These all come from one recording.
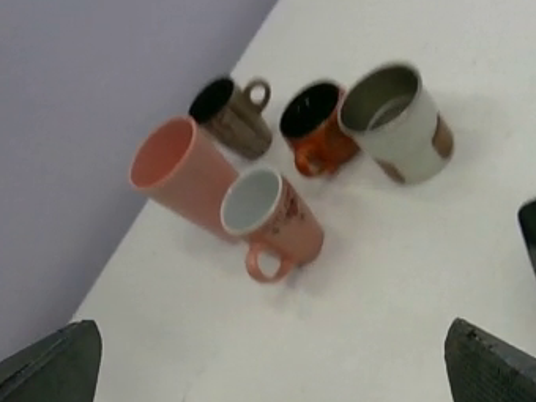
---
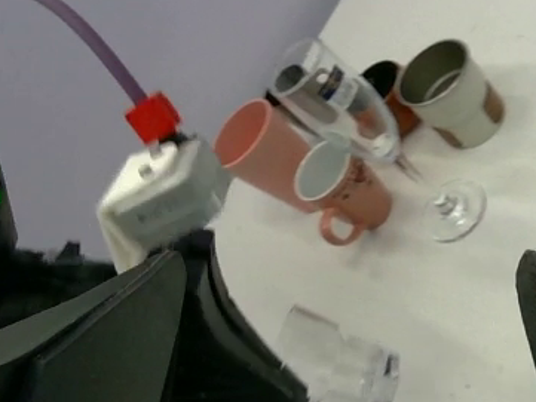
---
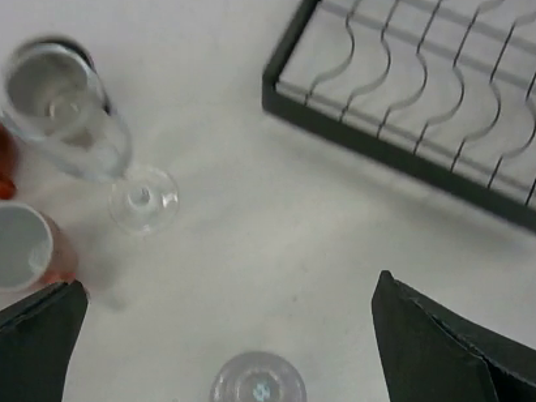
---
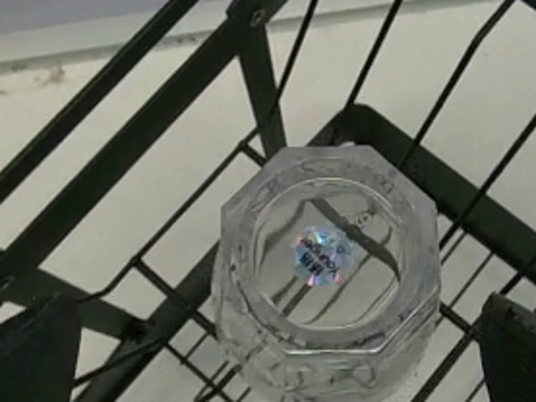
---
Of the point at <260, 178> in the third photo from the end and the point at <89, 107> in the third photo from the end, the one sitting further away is the point at <89, 107> in the third photo from the end.
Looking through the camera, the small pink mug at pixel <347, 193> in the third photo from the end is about 543 mm away.
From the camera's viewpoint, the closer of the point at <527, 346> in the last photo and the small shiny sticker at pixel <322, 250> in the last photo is the point at <527, 346> in the last photo.
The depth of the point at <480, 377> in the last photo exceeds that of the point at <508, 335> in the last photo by 264 mm.
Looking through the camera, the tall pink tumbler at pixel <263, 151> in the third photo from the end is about 599 mm away.
